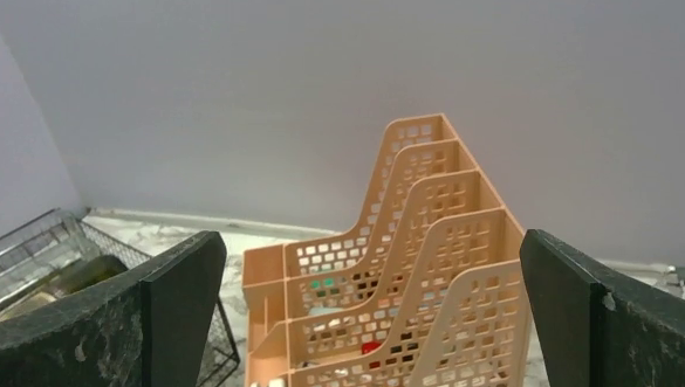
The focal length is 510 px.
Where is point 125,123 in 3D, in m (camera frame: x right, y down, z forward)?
(-0.401, -0.132, 0.982)

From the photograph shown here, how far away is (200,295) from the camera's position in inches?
5.31

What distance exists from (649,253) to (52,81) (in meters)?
1.10

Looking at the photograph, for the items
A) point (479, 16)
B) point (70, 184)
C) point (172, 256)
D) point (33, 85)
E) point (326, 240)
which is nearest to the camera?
point (172, 256)

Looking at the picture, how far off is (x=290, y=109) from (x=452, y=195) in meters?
0.36

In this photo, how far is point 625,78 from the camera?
0.66 meters

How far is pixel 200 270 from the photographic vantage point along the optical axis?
0.14m

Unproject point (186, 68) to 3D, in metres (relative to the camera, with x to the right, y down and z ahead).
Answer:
(-0.258, -0.210, 0.868)

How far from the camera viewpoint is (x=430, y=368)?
0.52 meters

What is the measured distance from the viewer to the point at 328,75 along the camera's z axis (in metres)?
0.80

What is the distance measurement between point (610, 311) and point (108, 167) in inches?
43.66

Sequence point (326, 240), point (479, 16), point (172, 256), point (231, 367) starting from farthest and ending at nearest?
point (326, 240)
point (231, 367)
point (479, 16)
point (172, 256)

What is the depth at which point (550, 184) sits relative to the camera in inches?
30.92

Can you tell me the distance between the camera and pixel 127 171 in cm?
105.5

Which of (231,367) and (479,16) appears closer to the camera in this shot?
(479,16)

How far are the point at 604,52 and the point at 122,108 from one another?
0.82 m

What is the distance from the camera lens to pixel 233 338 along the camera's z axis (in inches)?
30.64

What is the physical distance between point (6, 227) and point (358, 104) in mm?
692

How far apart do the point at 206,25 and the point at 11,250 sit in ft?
1.48

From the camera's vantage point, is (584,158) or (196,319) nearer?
(196,319)

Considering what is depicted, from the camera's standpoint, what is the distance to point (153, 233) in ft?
3.38

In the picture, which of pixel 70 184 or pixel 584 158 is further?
pixel 70 184

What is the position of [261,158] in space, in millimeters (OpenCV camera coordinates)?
(-143, -64, 931)
